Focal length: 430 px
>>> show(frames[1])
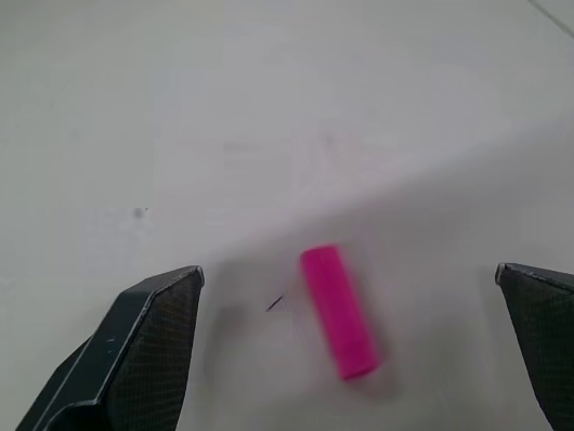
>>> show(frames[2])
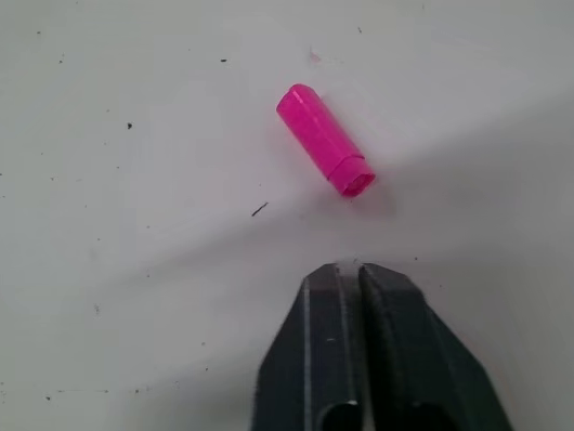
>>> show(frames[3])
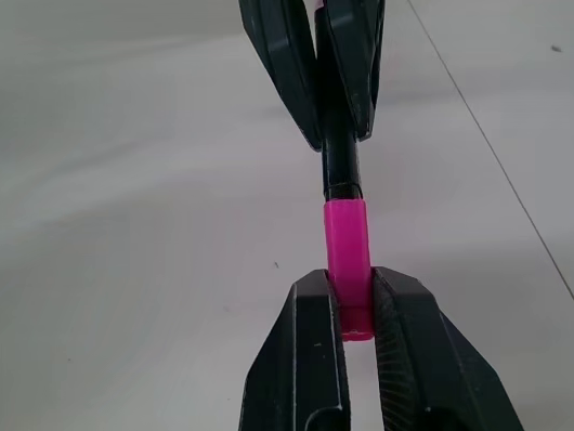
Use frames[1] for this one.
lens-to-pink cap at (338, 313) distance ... 10.9 centimeters
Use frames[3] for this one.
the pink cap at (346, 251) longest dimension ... 3.2 centimeters
